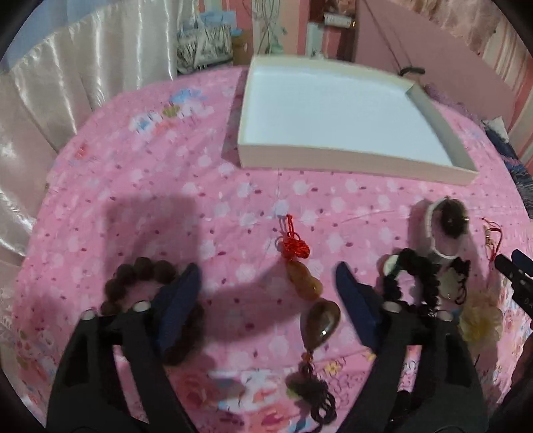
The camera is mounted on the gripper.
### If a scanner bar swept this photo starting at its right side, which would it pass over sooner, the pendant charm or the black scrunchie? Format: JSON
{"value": "the black scrunchie"}

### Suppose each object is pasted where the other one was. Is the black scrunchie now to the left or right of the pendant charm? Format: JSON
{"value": "left"}

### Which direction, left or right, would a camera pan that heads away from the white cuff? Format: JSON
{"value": "left"}

